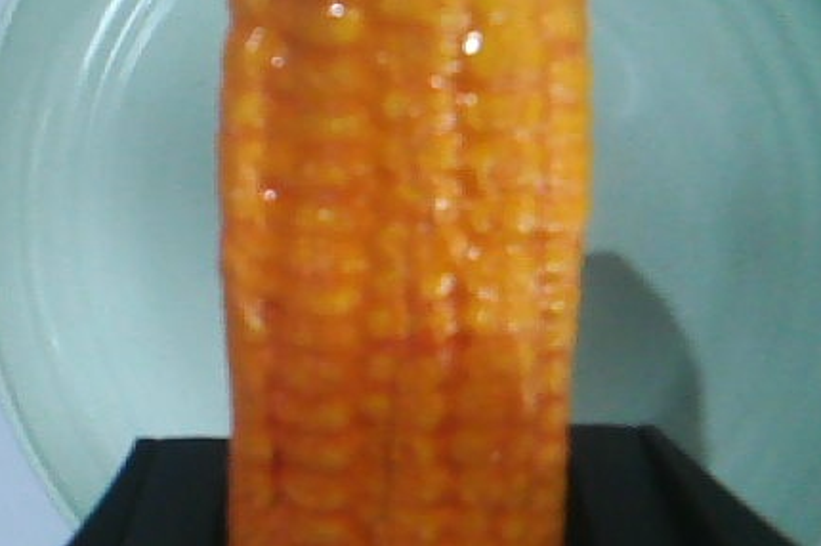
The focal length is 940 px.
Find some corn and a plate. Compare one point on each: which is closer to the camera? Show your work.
Corn: pixel (407, 81), depth: about 8.5 cm
Plate: pixel (768, 228), depth: about 18.0 cm
Depths: 8.5 < 18.0
Closer: corn
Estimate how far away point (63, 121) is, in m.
0.22
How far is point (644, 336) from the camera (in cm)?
19.1
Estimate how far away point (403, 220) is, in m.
0.09
